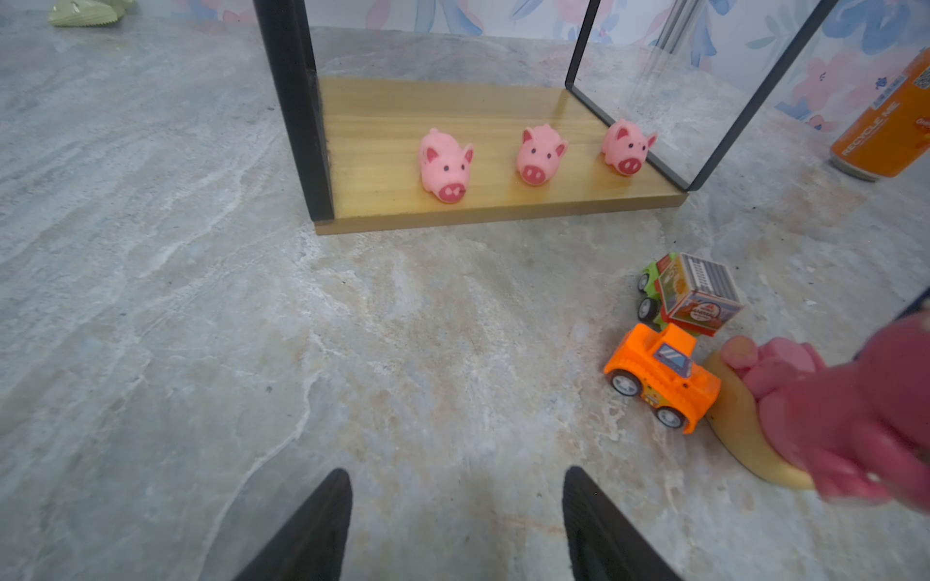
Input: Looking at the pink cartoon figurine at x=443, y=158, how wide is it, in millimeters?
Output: 32 mm
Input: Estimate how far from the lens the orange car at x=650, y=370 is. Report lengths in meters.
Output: 0.15 m
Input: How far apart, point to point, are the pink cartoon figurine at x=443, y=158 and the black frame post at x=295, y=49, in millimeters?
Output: 92 mm
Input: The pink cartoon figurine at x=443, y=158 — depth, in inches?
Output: 8 in
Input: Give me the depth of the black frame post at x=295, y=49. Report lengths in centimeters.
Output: 12 cm
